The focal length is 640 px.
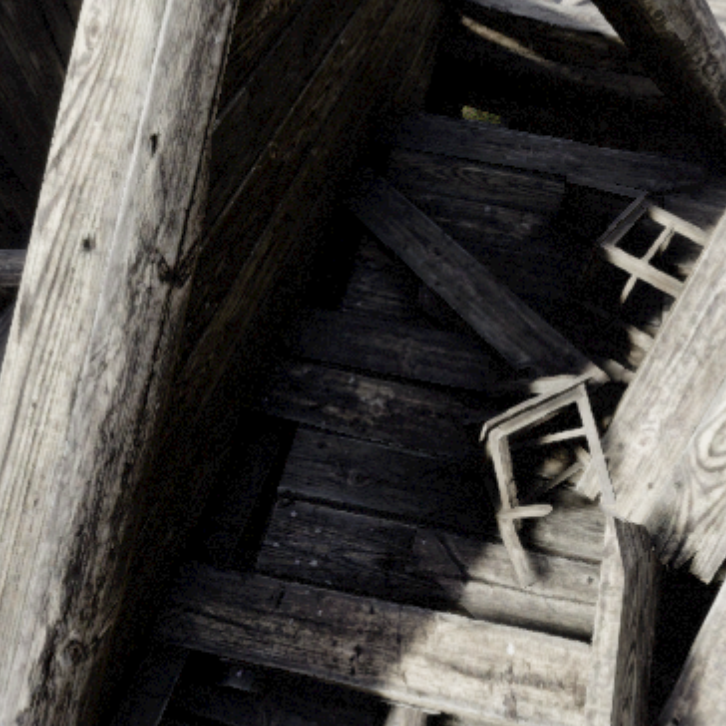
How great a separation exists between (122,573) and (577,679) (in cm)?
194

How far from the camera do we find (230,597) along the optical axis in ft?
9.82

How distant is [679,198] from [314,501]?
3361 mm

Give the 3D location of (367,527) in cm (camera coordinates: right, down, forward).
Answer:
(4, 82, 318)

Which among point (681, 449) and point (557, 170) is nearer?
point (681, 449)

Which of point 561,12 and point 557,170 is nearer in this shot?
point 557,170

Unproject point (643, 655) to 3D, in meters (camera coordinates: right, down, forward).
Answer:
(1.16, 1.20, 2.56)

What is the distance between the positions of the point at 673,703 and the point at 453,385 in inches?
70.7

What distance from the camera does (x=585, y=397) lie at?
9.80ft

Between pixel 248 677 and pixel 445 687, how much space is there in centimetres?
87

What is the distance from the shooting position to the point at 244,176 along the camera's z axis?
2821 millimetres

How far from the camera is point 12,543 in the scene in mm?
1790

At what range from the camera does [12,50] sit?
7.58 meters

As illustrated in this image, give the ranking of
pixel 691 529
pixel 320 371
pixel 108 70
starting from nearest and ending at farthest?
pixel 108 70 → pixel 691 529 → pixel 320 371

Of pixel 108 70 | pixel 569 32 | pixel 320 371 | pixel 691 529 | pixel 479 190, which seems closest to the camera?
pixel 108 70

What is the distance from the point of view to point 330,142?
384 centimetres

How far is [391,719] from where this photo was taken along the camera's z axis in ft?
9.09

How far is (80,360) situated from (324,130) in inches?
93.7

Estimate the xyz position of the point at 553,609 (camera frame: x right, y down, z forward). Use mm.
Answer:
(904, 1157, 2943)

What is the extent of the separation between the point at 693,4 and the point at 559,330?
1929 mm

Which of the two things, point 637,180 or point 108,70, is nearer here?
point 108,70

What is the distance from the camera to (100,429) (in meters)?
1.82

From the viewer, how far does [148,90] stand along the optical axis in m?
1.78
